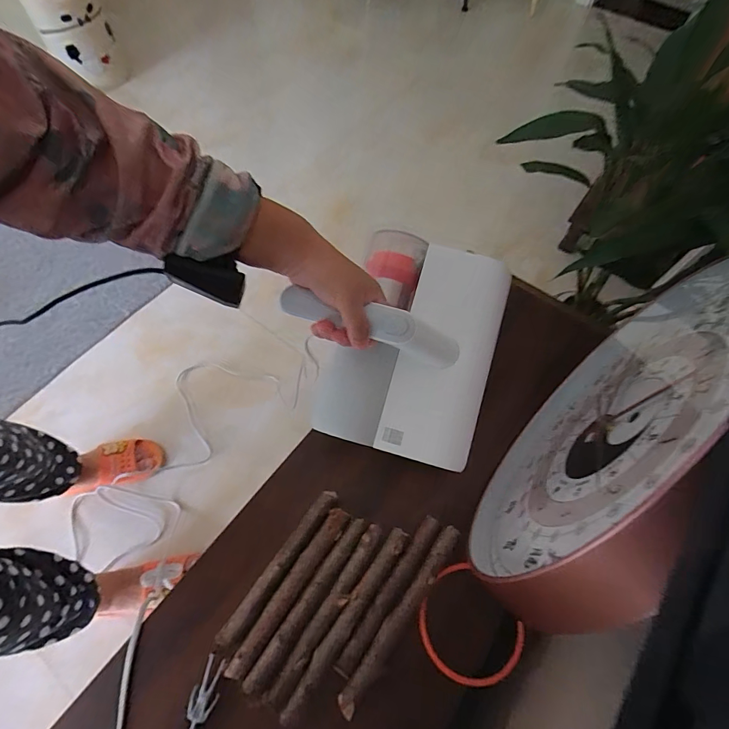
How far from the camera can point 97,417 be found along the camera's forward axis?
104.6 cm

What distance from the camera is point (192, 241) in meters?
0.338

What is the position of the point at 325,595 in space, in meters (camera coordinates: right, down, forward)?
(-0.041, 0.242, 0.423)

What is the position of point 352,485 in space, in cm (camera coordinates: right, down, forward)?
(-1.5, 15.4, 51.5)

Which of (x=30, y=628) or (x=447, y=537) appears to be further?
(x=30, y=628)

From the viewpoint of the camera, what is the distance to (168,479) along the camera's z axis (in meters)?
0.943

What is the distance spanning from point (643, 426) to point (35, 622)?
32.17 inches

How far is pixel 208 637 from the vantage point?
0.439 meters

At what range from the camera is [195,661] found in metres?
0.427

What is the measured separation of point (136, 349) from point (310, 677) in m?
1.012

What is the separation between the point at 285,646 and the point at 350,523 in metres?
0.131

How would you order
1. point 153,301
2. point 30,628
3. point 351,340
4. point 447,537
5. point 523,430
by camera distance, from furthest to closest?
point 153,301 → point 30,628 → point 523,430 → point 447,537 → point 351,340

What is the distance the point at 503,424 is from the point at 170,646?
0.461 m

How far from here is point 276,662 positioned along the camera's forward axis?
394 mm

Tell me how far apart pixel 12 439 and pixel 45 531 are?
0.356 meters

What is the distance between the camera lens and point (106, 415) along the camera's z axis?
3.446 ft

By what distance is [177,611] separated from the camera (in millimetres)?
444

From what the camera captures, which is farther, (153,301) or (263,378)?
(153,301)

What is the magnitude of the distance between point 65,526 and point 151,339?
0.503 m

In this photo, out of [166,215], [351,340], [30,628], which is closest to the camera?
[166,215]

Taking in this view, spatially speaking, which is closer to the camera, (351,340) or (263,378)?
(351,340)

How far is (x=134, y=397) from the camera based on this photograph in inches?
42.32

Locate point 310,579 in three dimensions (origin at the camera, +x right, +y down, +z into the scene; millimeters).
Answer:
(-57, 229, 430)
